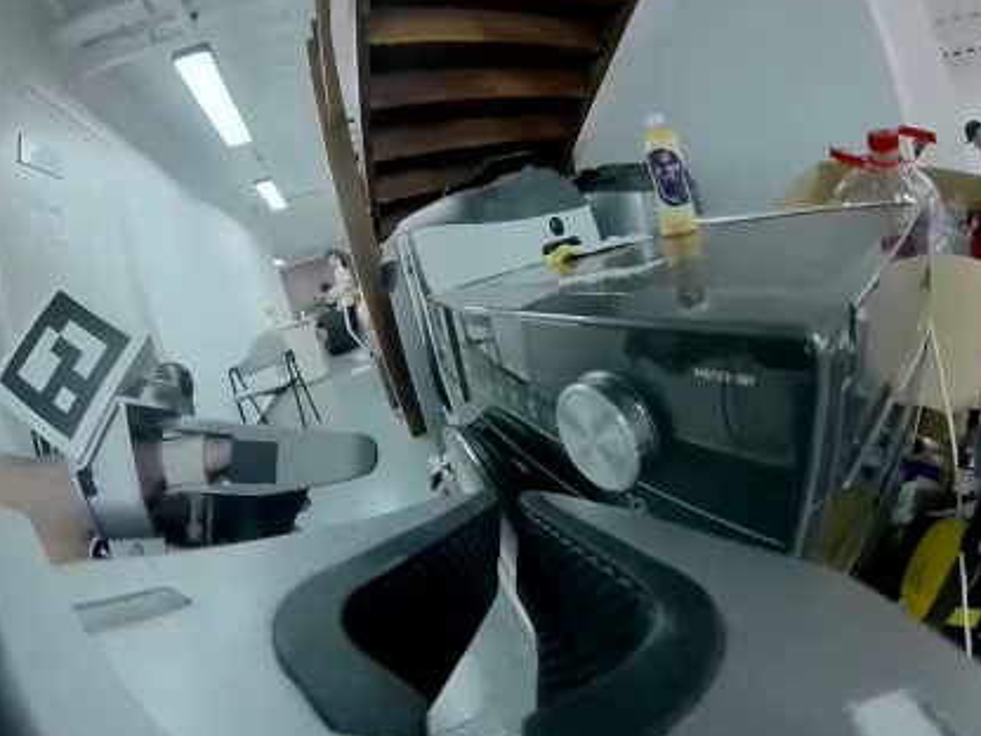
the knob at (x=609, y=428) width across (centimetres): 5.7
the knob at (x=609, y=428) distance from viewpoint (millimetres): 167
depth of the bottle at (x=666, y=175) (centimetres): 54.7
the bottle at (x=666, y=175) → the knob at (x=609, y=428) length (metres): 0.526
